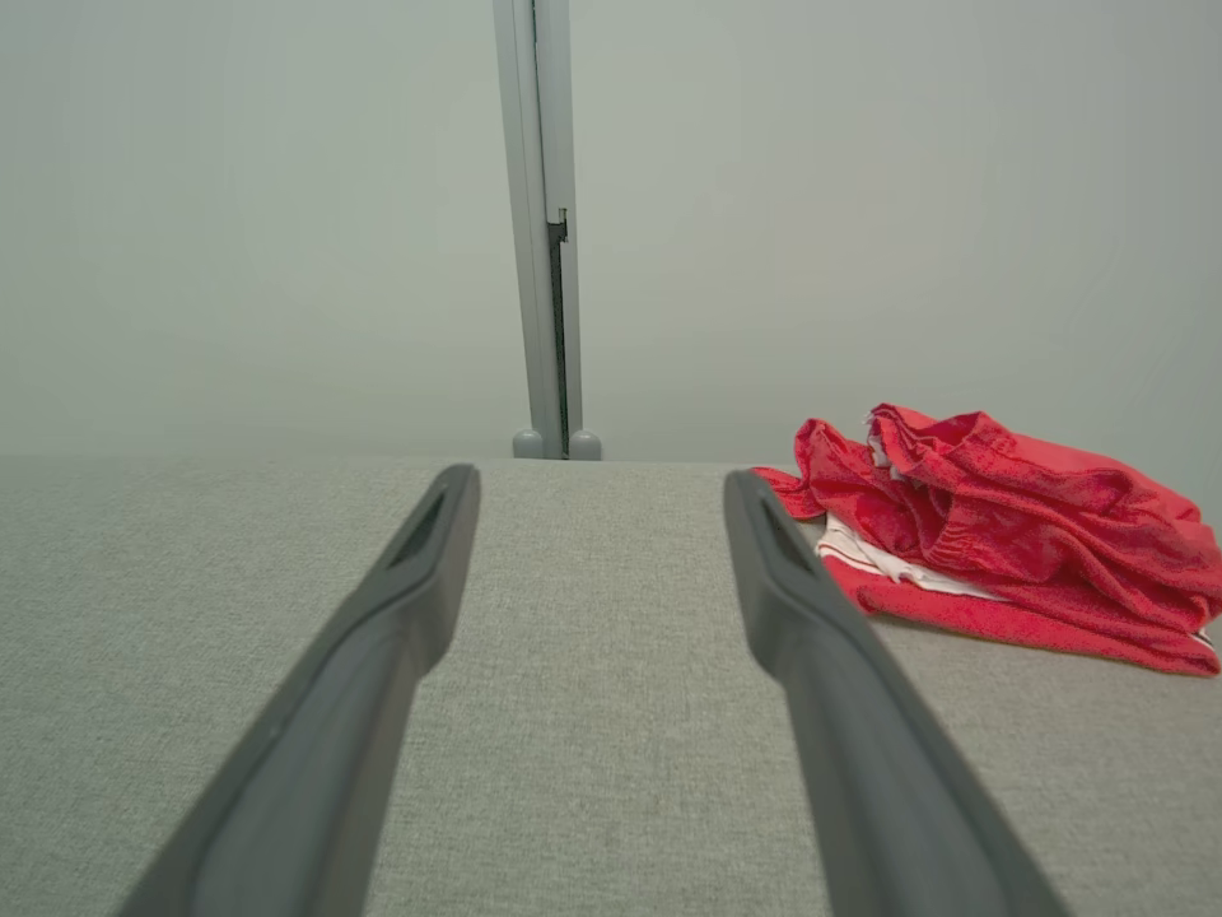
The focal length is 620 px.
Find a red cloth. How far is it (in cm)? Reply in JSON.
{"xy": [1022, 513], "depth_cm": 28.9}
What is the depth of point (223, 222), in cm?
69.2
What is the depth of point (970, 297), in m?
0.65
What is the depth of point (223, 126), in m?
0.64
